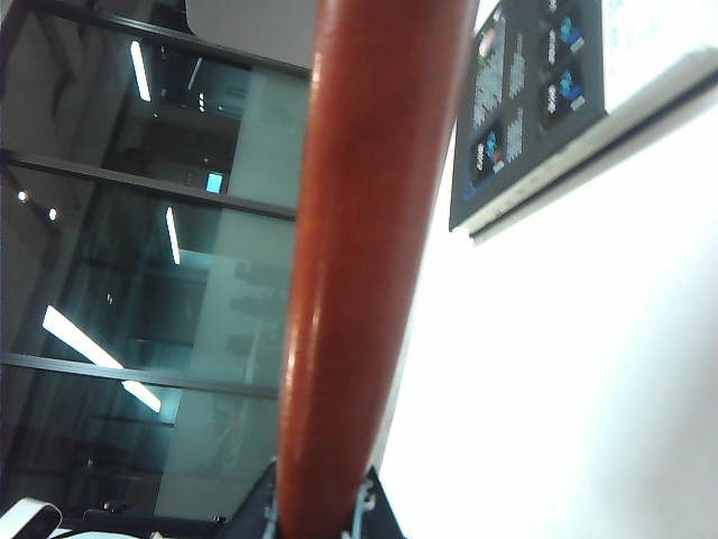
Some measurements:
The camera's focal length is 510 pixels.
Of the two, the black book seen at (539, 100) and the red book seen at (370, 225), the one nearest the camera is the red book.
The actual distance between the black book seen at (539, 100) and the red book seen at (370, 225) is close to 28.2 cm.
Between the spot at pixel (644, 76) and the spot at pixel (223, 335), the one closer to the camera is the spot at pixel (644, 76).
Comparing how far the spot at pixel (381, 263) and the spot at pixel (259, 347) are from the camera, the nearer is the spot at pixel (381, 263).
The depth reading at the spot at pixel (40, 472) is 271.5 cm.
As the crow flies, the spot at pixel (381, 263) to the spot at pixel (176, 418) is 303.1 cm.
